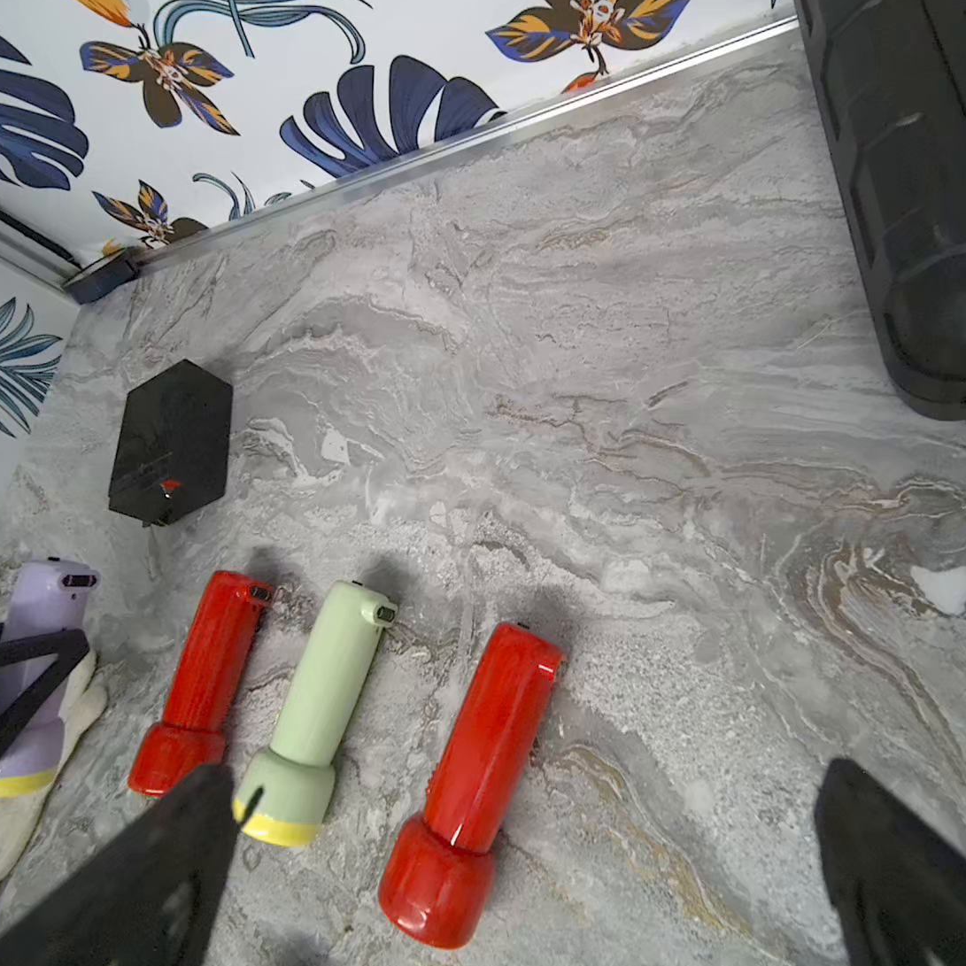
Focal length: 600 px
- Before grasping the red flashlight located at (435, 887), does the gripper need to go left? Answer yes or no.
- yes
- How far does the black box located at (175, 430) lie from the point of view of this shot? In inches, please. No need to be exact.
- Somewhere near 17 inches.
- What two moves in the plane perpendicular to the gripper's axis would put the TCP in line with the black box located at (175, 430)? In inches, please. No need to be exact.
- The gripper should go 10 inches to the left and 4 inches down.
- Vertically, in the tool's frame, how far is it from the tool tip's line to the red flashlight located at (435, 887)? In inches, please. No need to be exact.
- 7 inches down relative to the gripper axis.
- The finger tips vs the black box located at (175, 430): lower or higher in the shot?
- The finger tips are lower in the shot.
